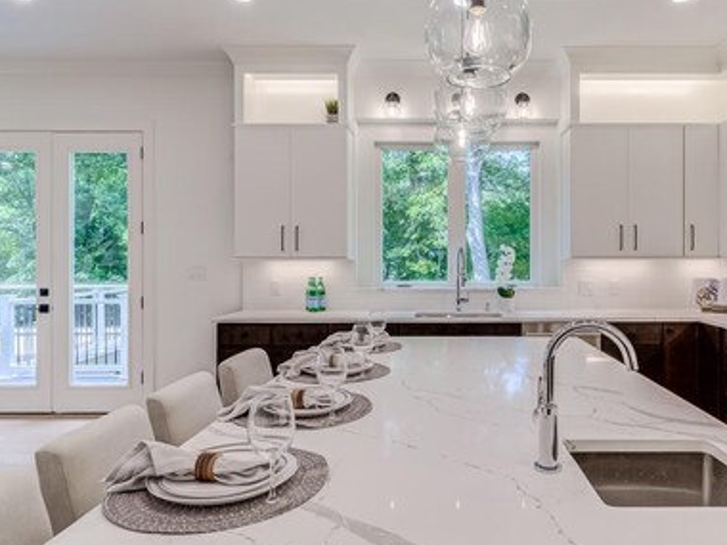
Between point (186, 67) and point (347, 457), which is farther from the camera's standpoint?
point (186, 67)

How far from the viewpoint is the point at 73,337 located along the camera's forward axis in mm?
5222

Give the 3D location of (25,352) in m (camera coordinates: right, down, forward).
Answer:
(-2.84, 0.70, 5.31)

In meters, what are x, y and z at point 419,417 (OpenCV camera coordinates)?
(0.16, 0.39, 1.46)

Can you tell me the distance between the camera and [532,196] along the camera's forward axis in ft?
15.4

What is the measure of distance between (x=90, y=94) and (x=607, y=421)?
521cm

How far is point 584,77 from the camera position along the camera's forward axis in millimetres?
4288

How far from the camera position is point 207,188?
200 inches

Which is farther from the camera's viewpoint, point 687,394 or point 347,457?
point 687,394

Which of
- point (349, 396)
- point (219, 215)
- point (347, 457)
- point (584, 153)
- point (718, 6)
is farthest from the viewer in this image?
point (219, 215)

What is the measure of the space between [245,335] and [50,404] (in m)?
2.15

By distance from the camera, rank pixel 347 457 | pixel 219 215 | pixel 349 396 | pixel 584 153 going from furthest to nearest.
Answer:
1. pixel 219 215
2. pixel 584 153
3. pixel 349 396
4. pixel 347 457

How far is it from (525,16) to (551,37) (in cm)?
264

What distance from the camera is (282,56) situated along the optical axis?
4.52 meters

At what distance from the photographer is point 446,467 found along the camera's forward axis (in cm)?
109

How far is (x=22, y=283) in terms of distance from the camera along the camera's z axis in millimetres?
5322

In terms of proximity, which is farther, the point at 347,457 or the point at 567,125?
the point at 567,125

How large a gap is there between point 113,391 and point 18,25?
2.91m

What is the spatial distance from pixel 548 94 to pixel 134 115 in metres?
3.57

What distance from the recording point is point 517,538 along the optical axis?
792 millimetres

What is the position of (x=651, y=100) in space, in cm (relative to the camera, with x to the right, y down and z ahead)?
(248, -148, 442)

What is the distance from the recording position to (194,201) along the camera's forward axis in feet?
16.7

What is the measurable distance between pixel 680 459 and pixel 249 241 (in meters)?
3.79
